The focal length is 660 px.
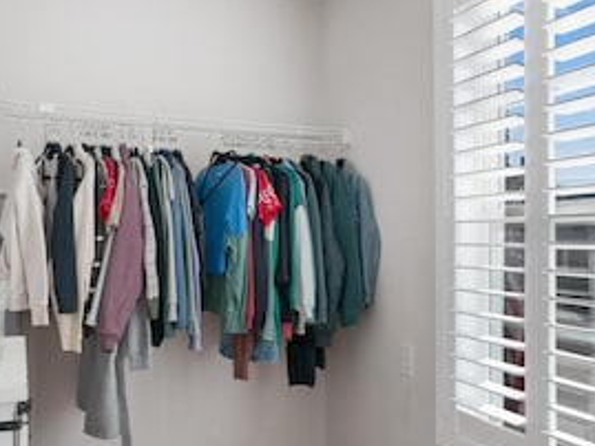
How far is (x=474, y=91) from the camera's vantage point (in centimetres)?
231

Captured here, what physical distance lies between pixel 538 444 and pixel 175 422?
1.90m

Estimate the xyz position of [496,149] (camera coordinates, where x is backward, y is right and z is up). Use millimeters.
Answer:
(-2154, 650, 238)

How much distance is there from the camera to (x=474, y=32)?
226 cm

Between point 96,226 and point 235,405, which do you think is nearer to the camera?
point 96,226

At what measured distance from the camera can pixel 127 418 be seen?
280 centimetres

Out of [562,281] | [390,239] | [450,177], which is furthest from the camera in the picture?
[390,239]

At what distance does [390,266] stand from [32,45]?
191 centimetres

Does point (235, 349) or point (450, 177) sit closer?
point (450, 177)

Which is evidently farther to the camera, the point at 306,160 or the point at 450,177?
the point at 306,160

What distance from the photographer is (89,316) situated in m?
2.65

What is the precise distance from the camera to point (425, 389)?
2.63 meters

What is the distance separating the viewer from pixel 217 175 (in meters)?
2.96

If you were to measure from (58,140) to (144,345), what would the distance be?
105 cm

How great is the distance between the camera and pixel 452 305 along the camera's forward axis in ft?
7.82

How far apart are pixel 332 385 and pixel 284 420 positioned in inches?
12.6

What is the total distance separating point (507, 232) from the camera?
7.41 feet

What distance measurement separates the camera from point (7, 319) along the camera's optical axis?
286 centimetres

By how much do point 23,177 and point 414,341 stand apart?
5.55 ft

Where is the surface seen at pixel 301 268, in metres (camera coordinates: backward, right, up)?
(-2.90, 0.02, -0.20)

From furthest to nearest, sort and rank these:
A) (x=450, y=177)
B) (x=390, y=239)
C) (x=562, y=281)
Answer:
(x=390, y=239) → (x=450, y=177) → (x=562, y=281)

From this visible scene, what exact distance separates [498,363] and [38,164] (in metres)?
1.97

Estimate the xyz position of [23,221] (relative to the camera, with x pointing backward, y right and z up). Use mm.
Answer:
(-2594, -1060, 0)
